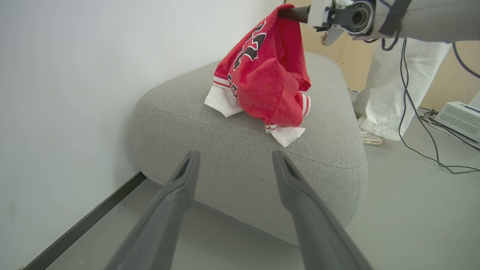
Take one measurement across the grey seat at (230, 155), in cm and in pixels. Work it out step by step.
Real size ≈ 53.2 cm
Edges: (139, 165), (361, 142)
Size in pixels = √((361 - 139)² + (165 - 142)²) = 223 px
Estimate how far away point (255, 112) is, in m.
0.30
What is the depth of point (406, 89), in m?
0.82
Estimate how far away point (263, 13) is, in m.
1.10
